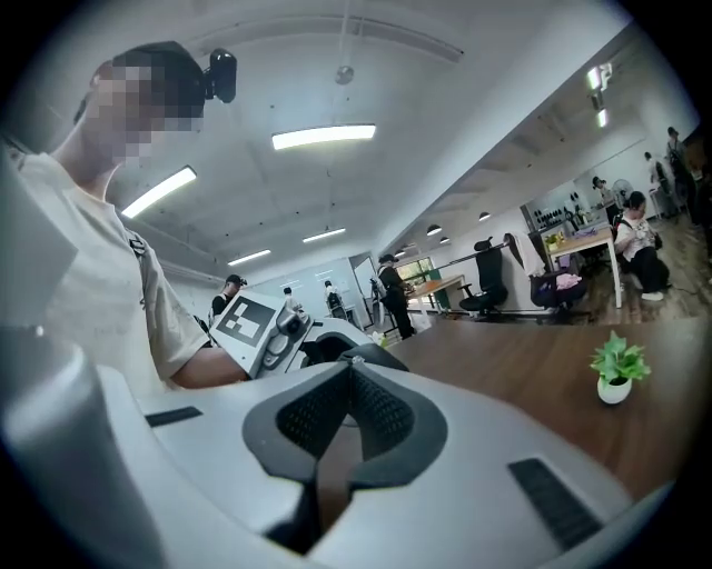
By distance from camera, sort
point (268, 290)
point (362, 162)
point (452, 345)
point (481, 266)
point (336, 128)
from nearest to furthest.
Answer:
point (452, 345), point (336, 128), point (481, 266), point (362, 162), point (268, 290)

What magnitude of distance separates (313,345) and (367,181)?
4.582 m

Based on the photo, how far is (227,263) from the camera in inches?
187.05

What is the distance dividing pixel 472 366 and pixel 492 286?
186.6 cm

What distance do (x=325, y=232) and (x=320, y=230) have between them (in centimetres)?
75.8

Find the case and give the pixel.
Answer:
[358, 359]

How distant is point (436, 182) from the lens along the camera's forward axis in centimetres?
246.4

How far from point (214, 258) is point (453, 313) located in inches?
258.37

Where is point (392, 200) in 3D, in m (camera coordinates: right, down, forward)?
(0.982, -2.007, 3.942)

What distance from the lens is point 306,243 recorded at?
5.499m

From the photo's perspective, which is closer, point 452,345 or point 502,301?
point 452,345

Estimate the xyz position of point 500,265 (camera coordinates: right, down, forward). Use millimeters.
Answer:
(1820, -185, 1685)

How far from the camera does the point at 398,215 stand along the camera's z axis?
3922 mm

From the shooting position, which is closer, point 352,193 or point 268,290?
point 352,193

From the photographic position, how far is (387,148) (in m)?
2.908

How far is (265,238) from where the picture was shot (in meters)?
4.907

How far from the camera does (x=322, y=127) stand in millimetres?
1411

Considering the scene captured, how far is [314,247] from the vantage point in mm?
5553
